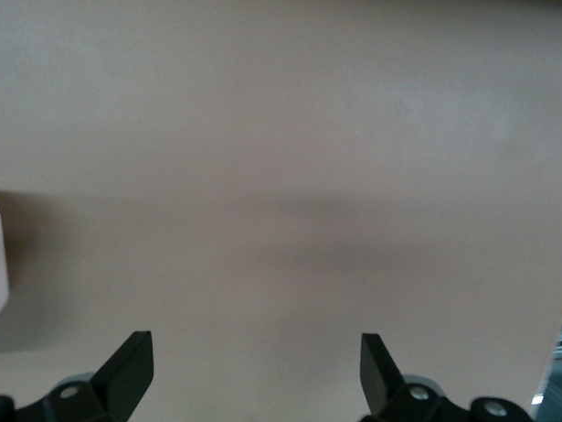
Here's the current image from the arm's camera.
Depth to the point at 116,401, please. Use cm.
~11.8 centimetres
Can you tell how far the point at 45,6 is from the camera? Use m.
~0.455 metres
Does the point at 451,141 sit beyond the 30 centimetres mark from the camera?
Yes
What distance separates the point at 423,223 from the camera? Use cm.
~63.9 centimetres
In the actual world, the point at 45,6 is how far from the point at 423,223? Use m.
~0.656 metres
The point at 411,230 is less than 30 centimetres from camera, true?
No
